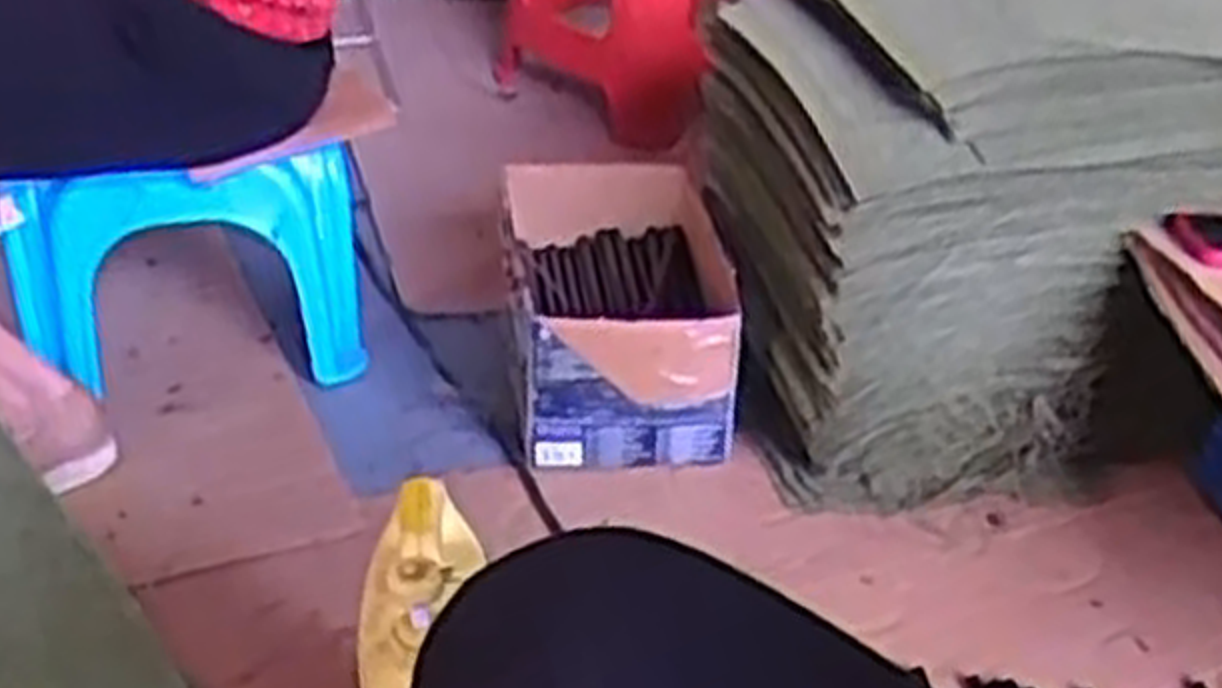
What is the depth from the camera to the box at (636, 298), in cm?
137.9
